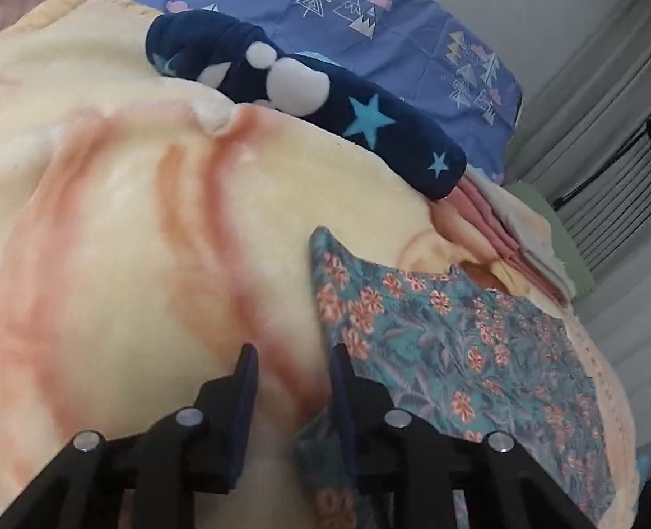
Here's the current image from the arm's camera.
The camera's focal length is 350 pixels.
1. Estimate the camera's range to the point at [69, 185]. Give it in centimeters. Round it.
Around 12 centimeters
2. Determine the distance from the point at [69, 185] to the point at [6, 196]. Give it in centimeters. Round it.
Around 3 centimeters
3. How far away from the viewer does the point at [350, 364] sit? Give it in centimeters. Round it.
Around 11 centimeters
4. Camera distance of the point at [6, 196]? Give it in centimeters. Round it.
Around 9 centimeters
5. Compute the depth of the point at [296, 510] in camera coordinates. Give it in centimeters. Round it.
Around 10 centimeters
